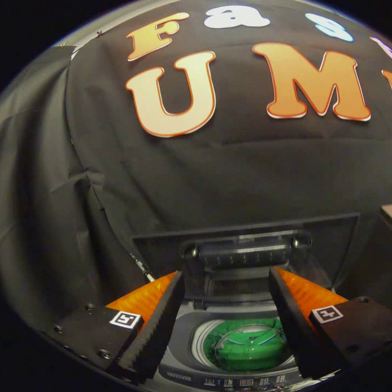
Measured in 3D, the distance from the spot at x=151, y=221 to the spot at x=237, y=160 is 48.0 cm.
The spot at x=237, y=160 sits 51.2 cm from the camera.
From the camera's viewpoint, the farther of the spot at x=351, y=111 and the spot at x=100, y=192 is the spot at x=100, y=192.
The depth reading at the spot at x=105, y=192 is 63.0 cm.
